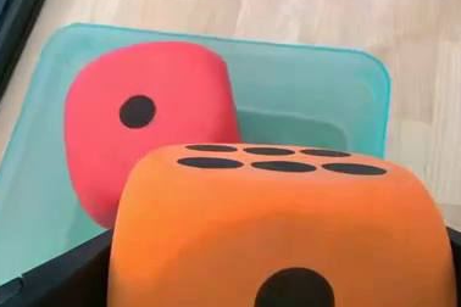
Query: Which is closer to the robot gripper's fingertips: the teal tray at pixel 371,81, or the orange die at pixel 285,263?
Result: orange die
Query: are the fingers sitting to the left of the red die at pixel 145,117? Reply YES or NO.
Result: NO
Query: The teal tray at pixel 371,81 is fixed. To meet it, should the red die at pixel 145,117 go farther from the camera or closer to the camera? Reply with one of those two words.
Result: farther
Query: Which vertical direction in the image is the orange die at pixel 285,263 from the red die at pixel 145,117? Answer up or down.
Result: down
